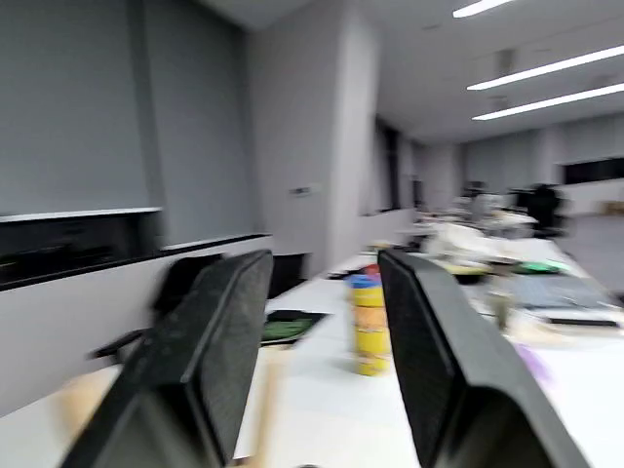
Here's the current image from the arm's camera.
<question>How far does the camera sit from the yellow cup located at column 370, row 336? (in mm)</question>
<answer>~627mm</answer>
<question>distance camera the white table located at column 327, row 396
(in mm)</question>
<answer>~590mm</answer>
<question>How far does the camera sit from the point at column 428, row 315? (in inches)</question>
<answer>~2.5in</answer>
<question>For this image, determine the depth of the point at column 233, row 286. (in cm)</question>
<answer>~7.0cm</answer>
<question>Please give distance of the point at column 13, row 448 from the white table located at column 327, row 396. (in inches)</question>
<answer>~23.2in</answer>
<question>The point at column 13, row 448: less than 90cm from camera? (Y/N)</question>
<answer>Y</answer>
